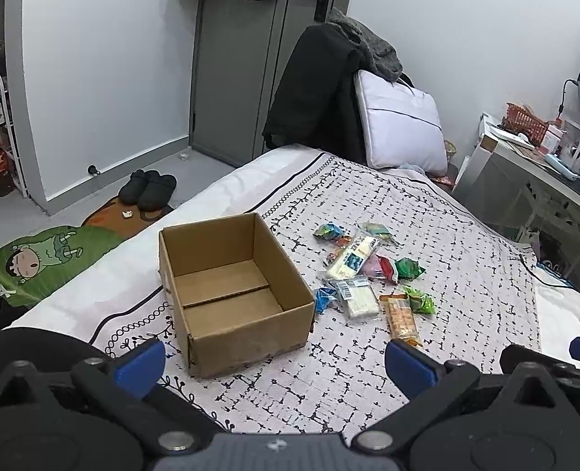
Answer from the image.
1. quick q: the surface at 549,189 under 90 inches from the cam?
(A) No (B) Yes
(B)
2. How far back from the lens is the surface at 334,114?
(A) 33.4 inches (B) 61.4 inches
(A)
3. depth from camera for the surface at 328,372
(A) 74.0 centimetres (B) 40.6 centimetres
(B)
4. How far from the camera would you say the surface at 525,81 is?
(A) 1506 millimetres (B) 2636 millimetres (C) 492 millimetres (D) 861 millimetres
(D)
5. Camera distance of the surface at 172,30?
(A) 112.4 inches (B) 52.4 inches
(B)
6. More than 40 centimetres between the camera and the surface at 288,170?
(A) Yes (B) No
(A)
